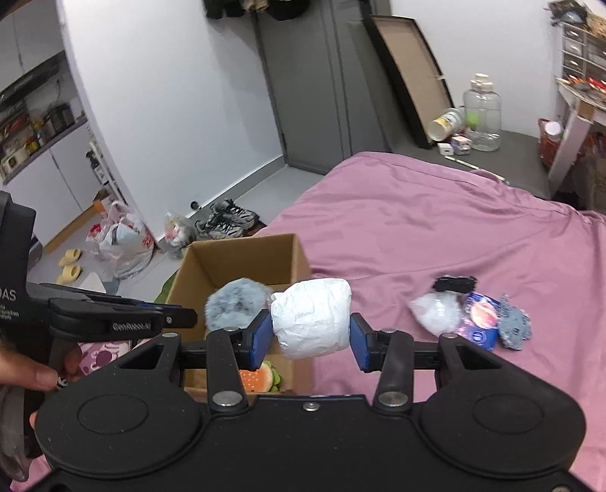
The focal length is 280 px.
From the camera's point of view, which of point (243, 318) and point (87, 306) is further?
point (243, 318)

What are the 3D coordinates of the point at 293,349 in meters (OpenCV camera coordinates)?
(-0.009, 0.049, 0.134)

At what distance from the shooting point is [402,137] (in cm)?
74.1

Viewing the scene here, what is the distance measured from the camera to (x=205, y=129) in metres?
1.277

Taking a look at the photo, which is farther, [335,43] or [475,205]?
[335,43]

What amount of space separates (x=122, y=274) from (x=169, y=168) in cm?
58.4

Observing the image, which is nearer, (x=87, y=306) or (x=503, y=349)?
(x=87, y=306)

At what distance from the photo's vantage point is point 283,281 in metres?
0.414

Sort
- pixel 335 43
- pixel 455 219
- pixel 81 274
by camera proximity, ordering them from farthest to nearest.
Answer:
1. pixel 81 274
2. pixel 335 43
3. pixel 455 219

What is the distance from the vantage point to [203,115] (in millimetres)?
1233

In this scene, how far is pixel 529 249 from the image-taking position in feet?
1.152

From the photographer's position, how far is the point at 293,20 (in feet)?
3.381

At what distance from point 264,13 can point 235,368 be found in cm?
165.0

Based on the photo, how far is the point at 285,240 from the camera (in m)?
0.362

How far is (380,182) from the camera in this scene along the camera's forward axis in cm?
55.1

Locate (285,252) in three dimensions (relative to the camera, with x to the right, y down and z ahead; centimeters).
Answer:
(-3.4, 0.3, 37.5)

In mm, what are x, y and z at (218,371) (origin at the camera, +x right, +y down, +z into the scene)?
(-25, 33, 68)

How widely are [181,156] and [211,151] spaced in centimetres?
17.6

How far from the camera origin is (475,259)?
368mm

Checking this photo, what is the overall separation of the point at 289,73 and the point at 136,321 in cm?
150.5

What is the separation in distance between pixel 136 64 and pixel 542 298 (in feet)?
4.947

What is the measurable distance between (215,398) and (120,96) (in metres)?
1.337

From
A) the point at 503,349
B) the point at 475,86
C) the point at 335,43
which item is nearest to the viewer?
the point at 503,349
